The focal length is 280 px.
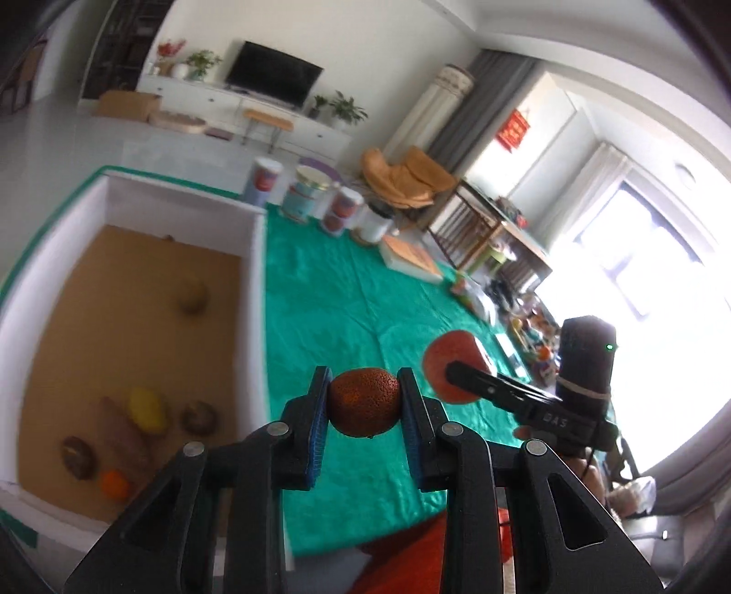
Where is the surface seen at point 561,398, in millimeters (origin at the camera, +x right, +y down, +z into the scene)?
(178, 86, 196)

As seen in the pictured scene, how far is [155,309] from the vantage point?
0.310 meters

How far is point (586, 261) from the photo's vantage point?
8.888 feet

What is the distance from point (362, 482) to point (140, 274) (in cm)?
43.3

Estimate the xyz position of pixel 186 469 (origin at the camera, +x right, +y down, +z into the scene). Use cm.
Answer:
(-4.5, 4.3, 5.2)

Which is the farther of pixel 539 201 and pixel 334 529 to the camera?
pixel 539 201

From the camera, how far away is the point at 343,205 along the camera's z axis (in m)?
0.655

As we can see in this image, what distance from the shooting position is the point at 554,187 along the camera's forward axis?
2.804m

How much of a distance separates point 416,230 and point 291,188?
7.482 ft

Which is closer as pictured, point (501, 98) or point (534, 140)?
point (501, 98)

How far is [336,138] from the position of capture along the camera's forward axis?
2.564 metres

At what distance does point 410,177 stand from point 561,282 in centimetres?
233.0

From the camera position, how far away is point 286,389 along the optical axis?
0.364 m

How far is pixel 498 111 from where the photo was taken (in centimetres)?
208.4

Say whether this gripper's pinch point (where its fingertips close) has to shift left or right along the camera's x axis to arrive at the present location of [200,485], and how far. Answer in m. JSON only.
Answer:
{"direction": "left", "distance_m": 0.039}

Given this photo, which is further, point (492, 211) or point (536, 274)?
point (536, 274)

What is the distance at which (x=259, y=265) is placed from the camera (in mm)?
348

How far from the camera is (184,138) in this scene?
1695mm

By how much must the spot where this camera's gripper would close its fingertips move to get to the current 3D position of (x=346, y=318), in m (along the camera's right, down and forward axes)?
(-0.030, -0.004, 0.398)

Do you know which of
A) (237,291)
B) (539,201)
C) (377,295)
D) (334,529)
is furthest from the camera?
(539,201)

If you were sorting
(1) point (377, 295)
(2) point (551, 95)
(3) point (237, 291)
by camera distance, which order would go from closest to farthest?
1. (3) point (237, 291)
2. (1) point (377, 295)
3. (2) point (551, 95)

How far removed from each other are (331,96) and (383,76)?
60.0 cm

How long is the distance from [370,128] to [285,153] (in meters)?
0.986

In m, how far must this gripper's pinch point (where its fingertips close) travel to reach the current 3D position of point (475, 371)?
0.106

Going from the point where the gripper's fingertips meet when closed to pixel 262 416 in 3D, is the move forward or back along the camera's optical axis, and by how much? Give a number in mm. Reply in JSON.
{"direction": "forward", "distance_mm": 91}

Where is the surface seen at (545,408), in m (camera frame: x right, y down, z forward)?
(0.124, 0.072, 0.152)

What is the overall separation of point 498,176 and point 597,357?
10.121 feet
